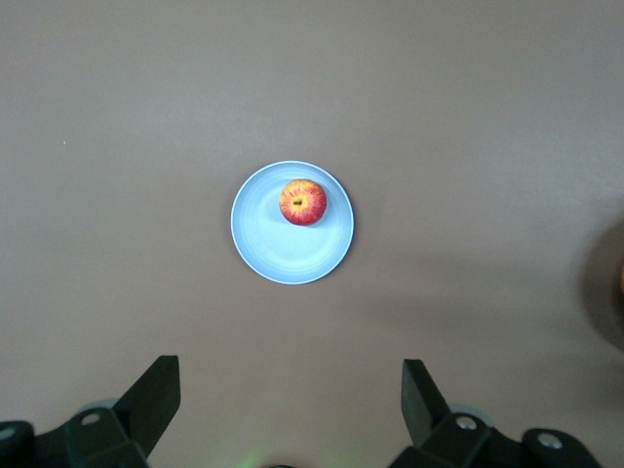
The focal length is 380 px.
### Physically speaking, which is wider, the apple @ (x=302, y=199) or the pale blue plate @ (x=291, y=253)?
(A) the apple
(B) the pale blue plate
B

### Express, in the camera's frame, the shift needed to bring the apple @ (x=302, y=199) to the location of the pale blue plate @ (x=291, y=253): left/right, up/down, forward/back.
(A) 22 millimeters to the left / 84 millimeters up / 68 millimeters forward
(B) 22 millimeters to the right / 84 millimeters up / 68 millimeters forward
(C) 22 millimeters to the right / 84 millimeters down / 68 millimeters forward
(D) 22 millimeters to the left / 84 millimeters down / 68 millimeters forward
D

